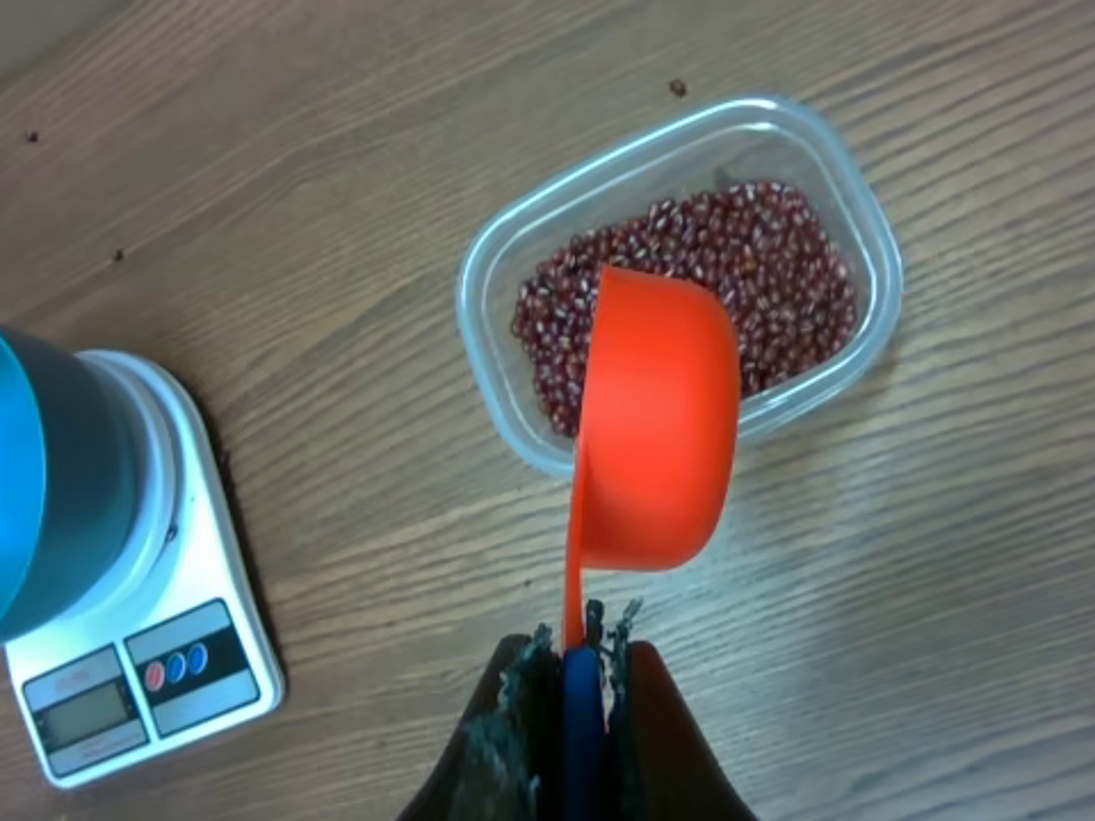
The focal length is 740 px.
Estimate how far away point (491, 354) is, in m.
0.291
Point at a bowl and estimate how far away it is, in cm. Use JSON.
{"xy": [753, 137], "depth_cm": 28.1}
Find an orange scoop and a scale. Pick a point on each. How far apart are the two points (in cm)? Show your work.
Orange scoop: pixel (662, 384), depth: about 12.5 cm
Scale: pixel (144, 671), depth: about 37.9 cm
Difference across the image: about 28.4 cm
Depth difference = 37.9 - 12.5 = 25.4 cm
Distance = sqrt(difference across the image^2 + depth difference^2) = sqrt(28.4^2 + 25.4^2) = 38.1 cm
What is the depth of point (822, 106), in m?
0.336
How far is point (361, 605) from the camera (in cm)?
37.2
